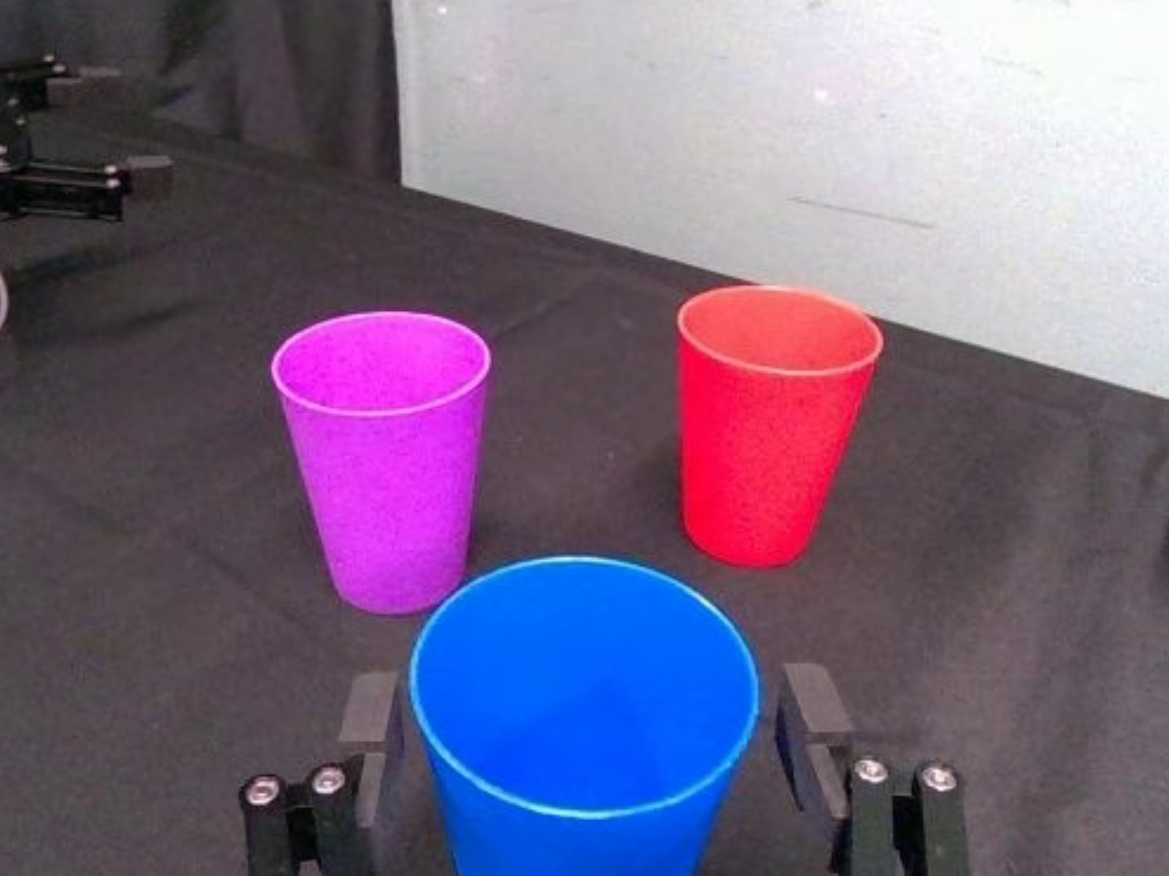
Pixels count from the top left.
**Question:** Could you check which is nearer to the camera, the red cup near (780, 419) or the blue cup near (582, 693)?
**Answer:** blue cup

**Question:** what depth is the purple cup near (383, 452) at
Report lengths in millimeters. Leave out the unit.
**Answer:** 254

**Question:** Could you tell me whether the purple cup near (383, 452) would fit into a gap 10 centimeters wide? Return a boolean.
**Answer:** true

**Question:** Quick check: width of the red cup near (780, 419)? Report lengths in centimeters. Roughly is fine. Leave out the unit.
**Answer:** 6

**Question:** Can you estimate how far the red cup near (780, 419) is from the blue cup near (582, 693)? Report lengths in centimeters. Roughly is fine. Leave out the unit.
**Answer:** 12

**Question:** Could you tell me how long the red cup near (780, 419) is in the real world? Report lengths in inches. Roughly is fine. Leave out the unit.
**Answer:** 4

